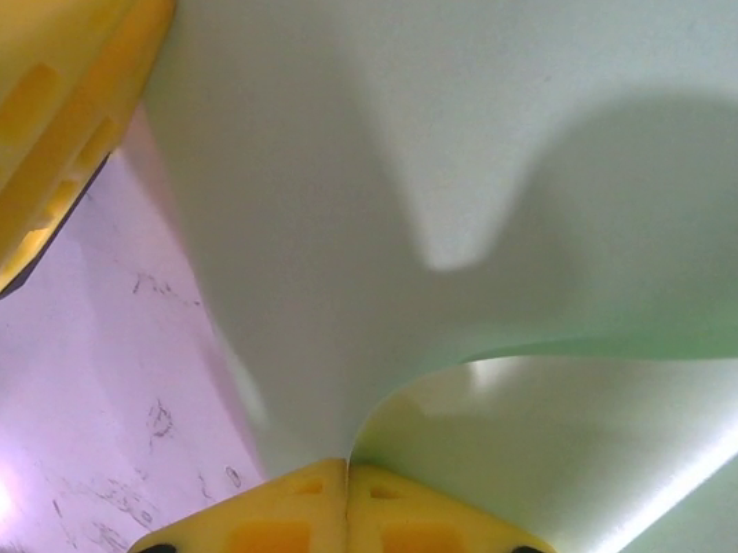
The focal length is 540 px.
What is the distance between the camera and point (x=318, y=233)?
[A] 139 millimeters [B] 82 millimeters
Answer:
[B] 82 millimeters
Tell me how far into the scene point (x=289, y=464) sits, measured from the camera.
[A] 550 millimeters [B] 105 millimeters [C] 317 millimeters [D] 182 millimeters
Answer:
[B] 105 millimeters
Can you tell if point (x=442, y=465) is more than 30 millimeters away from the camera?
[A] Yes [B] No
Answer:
[A] Yes
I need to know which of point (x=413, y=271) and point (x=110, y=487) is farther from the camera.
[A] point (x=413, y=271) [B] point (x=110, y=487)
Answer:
[B] point (x=110, y=487)
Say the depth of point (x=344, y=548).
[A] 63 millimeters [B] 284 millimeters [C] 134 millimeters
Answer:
[A] 63 millimeters
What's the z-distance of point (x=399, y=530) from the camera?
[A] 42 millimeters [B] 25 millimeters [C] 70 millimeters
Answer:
[C] 70 millimeters
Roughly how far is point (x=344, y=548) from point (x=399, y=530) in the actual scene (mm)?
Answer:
10 millimeters
